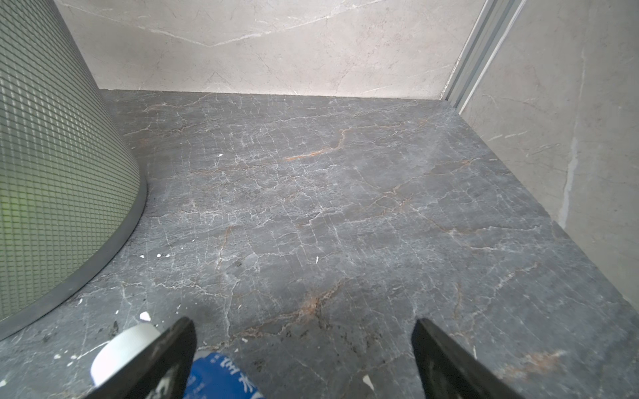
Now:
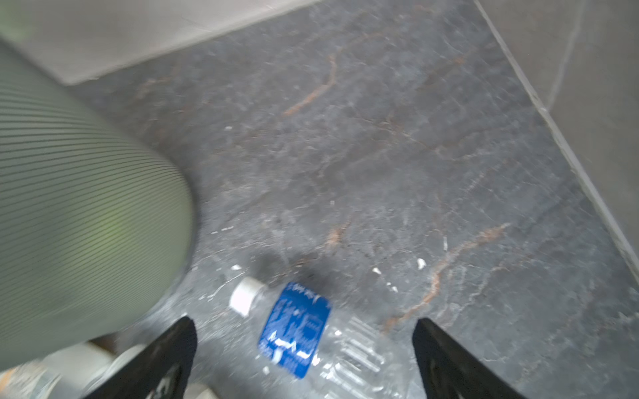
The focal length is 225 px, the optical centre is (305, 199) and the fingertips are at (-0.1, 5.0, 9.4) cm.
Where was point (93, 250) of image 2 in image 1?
out of view
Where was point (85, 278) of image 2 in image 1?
out of view
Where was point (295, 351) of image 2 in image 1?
out of view
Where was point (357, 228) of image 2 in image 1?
[345, 302]
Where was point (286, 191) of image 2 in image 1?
[260, 230]
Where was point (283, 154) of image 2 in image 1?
[270, 192]
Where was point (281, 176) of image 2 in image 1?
[260, 212]
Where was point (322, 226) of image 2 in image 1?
[297, 287]
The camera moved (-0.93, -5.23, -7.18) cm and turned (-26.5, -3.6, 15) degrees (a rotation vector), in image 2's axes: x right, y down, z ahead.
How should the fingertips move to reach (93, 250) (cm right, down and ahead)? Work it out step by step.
In image 1: out of view, so can't triangulate
Depth by eye ≈ 16.3 cm
Right of the camera ≈ -15.4 cm
Down from the camera ≈ 3.5 cm
Offset = (right, down, depth) - fingertips = (-15.4, 3.5, 16.3) - (-0.1, 5.0, 9.4) = (-15.3, -1.5, 6.9) cm
Between the fingers? no
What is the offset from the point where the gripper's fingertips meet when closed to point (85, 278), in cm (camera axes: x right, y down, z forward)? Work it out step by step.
In image 1: out of view, so can't triangulate
Depth by eye ≈ 16.3 cm
Right of the camera ≈ -16.0 cm
Down from the camera ≈ 5.4 cm
Offset = (right, down, depth) - fingertips = (-16.0, 5.4, 16.3) - (-0.1, 5.0, 9.4) = (-15.9, 0.4, 6.9) cm
Between the fingers? no
